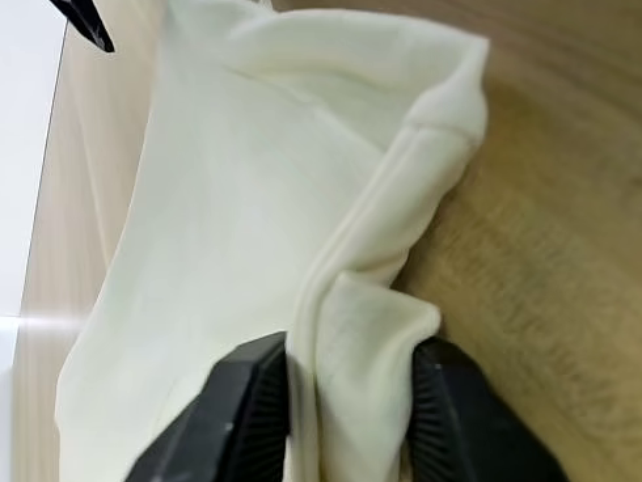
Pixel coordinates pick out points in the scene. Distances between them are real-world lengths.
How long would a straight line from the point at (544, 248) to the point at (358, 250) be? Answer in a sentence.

Measured in 3D, the distance from the point at (544, 248) to the point at (358, 250) is 4 cm.

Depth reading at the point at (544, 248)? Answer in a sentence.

The camera depth at the point at (544, 248) is 8 cm.

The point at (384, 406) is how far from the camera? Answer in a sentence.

The range from the camera to the point at (384, 406) is 8 cm.

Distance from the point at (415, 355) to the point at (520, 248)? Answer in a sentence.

The distance of the point at (520, 248) from the point at (415, 355) is about 3 cm.

